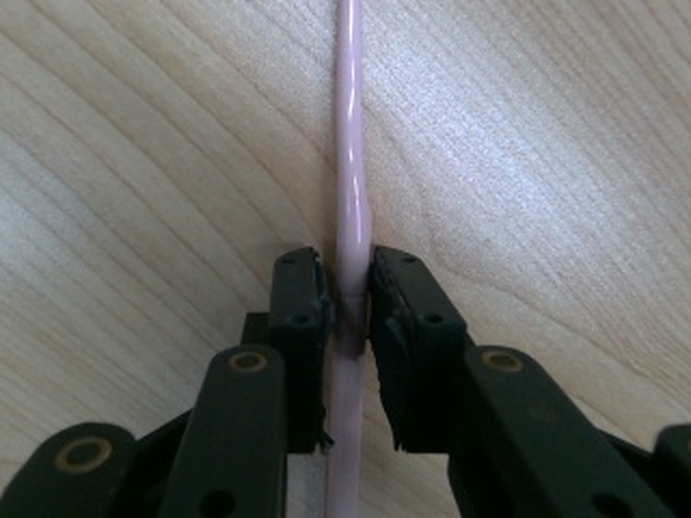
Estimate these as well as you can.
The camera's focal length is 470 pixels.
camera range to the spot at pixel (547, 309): 12 cm.
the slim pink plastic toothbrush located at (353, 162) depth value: 10 cm.
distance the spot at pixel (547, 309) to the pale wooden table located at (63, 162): 12 cm.
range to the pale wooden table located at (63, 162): 10 cm.
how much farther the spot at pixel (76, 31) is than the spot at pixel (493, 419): 4 cm.
